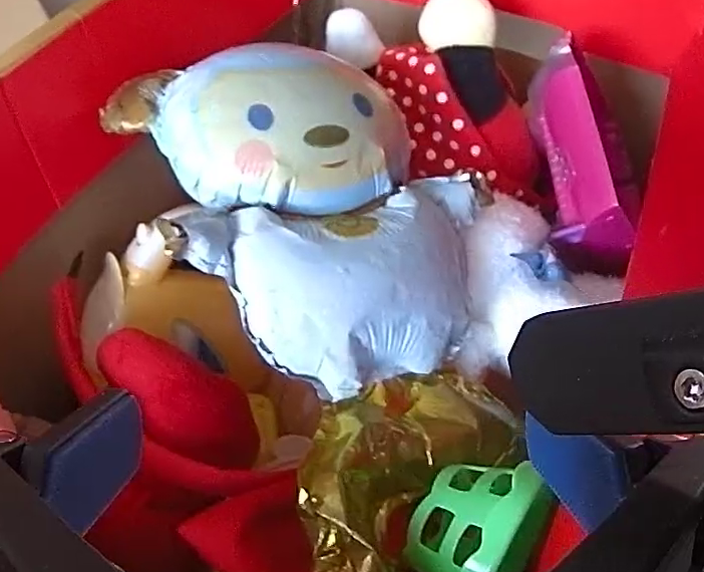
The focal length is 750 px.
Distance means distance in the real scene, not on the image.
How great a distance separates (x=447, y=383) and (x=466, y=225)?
2.47 inches

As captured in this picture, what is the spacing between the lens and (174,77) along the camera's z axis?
285 millimetres

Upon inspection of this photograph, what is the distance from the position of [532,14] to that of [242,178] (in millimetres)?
206

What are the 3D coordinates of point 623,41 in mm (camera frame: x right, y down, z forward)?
(143, -125, 359)

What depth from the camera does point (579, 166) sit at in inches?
11.96

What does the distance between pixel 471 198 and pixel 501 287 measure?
36 millimetres

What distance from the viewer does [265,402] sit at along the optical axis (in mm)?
285

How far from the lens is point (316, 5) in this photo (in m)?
0.41

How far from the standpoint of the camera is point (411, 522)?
8.71 inches

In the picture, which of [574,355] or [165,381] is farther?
[165,381]

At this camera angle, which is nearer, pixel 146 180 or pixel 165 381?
pixel 165 381

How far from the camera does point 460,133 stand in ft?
1.07

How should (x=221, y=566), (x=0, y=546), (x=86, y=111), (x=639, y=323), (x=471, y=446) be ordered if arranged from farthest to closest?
1. (x=86, y=111)
2. (x=471, y=446)
3. (x=221, y=566)
4. (x=639, y=323)
5. (x=0, y=546)

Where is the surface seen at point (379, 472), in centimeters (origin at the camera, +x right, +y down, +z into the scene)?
(0.9, 5.9, 23.2)

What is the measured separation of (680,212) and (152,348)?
0.20 meters

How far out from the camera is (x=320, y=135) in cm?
26.2

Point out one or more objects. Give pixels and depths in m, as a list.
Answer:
- blue bear foil balloon [308,181]: 0.259 m
- green plastic basket [473,527]: 0.209 m
- pink plastic toy [584,140]: 0.299 m

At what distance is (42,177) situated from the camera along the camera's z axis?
0.920 ft
